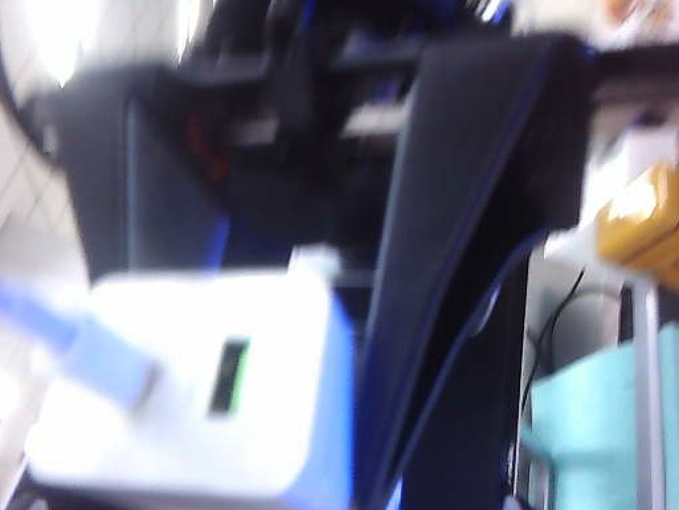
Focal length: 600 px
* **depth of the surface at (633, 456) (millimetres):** 444
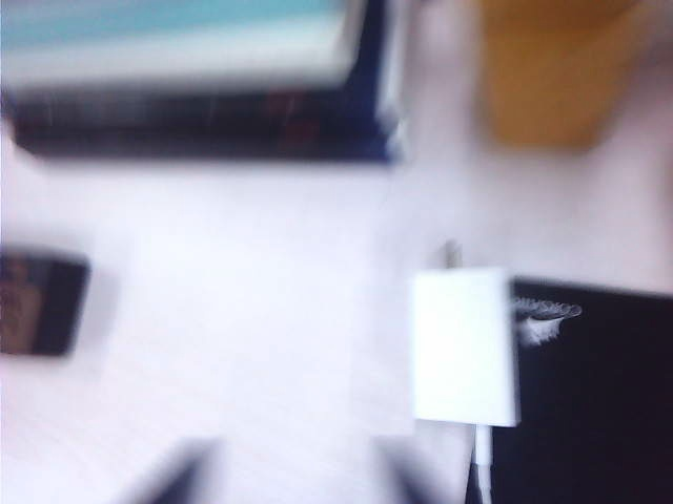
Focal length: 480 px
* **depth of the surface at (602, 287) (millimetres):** 234
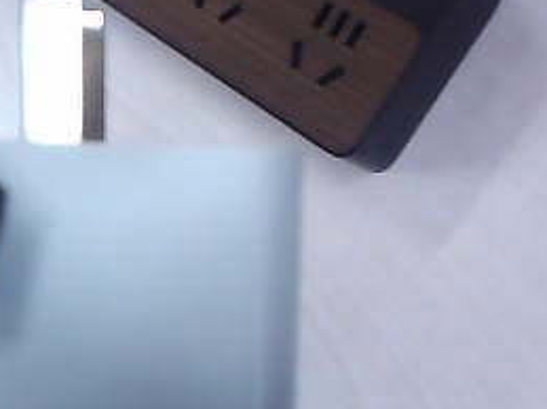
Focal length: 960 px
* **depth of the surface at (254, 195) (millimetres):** 93
